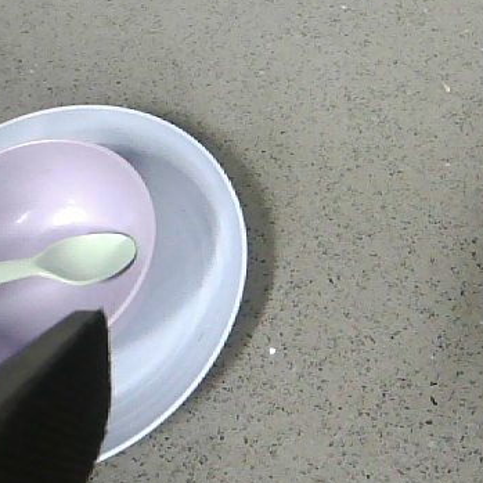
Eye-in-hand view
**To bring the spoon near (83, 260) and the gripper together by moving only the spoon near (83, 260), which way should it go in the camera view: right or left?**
right

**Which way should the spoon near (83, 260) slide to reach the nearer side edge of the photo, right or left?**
left

